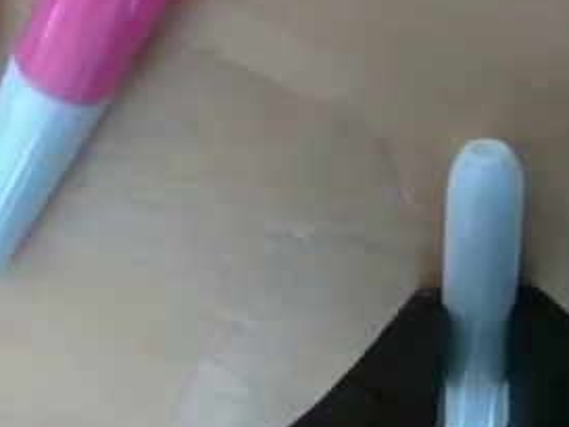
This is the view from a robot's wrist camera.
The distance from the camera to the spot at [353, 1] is 8 centimetres.
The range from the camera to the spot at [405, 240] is 10 centimetres.
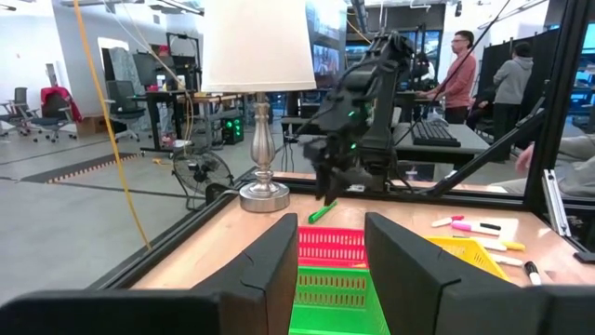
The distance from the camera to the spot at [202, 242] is 64 centimetres.
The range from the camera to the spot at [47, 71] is 503 centimetres.
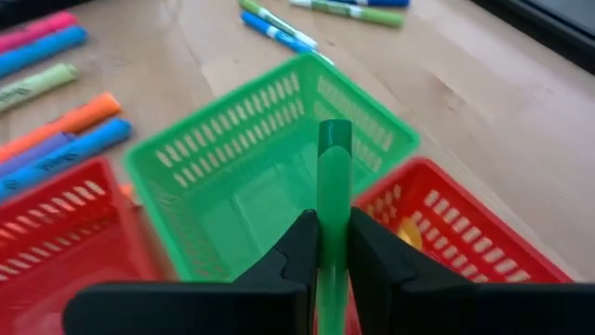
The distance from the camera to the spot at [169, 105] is 29 centimetres.
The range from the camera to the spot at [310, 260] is 7 centimetres.
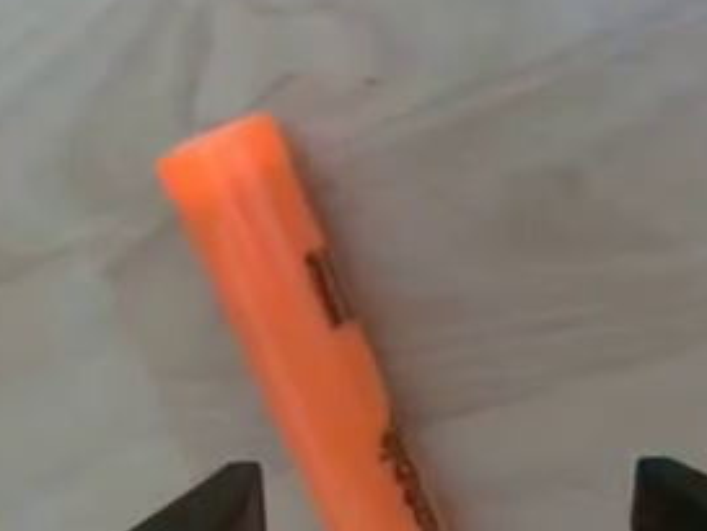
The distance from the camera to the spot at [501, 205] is 12 centimetres.
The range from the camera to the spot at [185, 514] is 9 centimetres.
